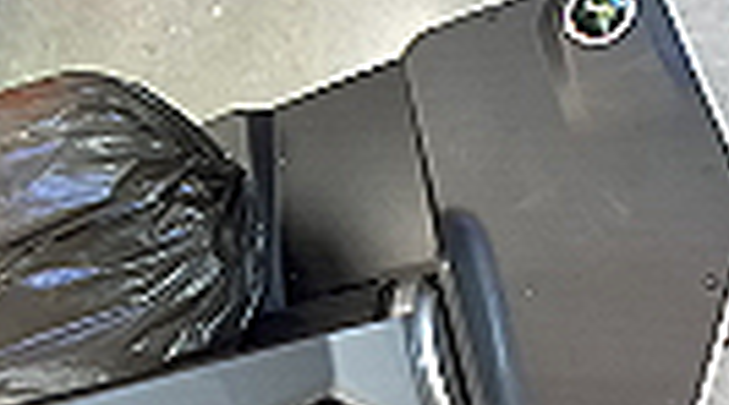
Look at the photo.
point <594, 2> vs the trash bag at <84, 238> closest: trash bag at <84, 238>
point <68, 117> depth value (inches): 12.0
dist the trash bag at <84, 238> to point <243, 402> (inches): 5.7
depth reading for point <161, 238> (inches): 12.4
camera range to point <320, 221> (inches): 19.2
